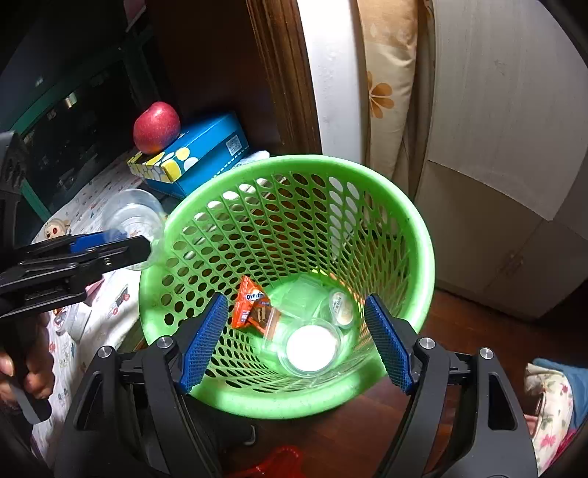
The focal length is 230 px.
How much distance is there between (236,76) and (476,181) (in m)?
0.511

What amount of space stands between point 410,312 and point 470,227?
0.502 m

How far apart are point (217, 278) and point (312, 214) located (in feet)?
0.534

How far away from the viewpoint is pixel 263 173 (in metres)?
0.275

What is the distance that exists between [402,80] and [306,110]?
0.285m

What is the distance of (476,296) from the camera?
1.977 ft

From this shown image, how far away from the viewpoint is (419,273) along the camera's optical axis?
0.148 m

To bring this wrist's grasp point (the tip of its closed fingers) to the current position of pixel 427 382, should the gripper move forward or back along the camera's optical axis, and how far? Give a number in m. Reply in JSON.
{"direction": "back", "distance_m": 0.077}

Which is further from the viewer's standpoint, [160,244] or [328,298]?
[328,298]

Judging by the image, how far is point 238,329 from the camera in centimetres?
32.2

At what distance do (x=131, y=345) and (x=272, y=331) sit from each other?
223 mm

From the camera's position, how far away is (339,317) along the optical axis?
35.0 centimetres

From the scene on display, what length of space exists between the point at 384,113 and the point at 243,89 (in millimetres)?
363

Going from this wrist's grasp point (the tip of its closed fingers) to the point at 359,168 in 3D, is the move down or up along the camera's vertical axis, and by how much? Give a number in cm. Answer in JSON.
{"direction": "up", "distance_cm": 11.0}

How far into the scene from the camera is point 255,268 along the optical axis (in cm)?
37.2

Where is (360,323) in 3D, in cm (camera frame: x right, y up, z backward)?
(10.4, -13.8, -33.5)

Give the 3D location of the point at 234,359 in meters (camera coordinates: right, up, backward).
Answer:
(-0.074, -0.149, -0.240)

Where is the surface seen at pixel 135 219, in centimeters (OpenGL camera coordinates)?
(-12.0, 1.4, -13.9)

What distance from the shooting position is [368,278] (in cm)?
29.6

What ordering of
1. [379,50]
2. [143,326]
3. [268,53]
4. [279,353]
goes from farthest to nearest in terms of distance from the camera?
[379,50], [279,353], [268,53], [143,326]

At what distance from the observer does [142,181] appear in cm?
46.9

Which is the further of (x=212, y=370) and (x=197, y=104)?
(x=197, y=104)

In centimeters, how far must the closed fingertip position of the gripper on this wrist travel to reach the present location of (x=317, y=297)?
26.6

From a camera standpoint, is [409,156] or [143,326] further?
[409,156]

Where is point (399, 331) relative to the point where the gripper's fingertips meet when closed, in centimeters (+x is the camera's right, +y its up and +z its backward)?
(4.2, -0.2, 4.8)

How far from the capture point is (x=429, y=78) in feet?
1.368

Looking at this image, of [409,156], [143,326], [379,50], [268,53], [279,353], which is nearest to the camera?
[143,326]
